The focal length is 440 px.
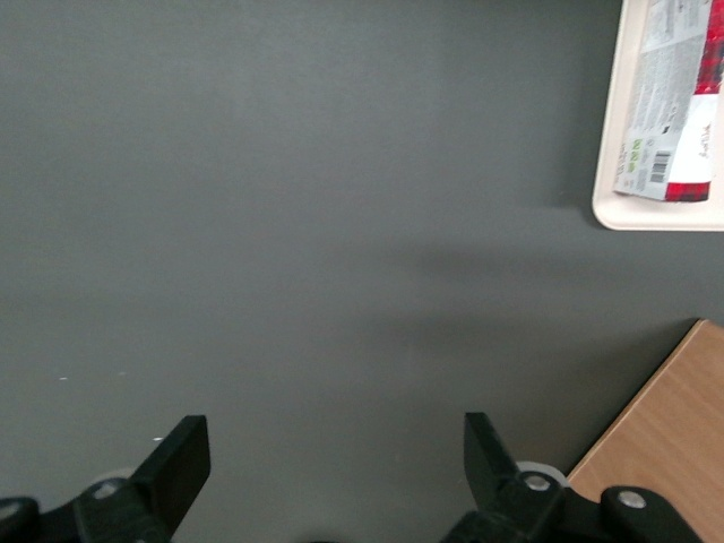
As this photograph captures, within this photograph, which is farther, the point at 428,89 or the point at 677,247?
the point at 677,247

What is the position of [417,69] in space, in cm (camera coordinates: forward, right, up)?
(46.4, 5.6, 22.1)

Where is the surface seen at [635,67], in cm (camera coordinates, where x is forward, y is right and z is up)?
(45.7, 28.3, 22.0)

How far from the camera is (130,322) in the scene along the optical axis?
0.565 metres

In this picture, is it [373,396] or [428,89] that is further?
[373,396]

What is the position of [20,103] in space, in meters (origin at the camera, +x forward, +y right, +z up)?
(0.488, -0.384, 0.194)

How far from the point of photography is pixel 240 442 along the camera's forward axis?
61.6 cm

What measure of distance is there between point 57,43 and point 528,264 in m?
0.578

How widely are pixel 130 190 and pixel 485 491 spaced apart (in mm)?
525

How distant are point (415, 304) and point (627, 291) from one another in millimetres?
257

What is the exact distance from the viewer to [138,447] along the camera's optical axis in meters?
0.625

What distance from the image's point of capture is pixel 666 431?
0.508m

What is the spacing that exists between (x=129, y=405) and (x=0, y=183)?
0.319 metres

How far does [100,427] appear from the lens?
0.617 metres

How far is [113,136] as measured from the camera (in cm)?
49.5

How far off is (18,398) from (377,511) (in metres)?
0.532

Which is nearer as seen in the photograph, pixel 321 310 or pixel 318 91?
pixel 318 91

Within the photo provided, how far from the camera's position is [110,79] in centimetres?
47.7

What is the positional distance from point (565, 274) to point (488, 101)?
22.2cm

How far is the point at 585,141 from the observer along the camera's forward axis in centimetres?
48.0

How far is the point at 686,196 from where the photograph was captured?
41.0 centimetres
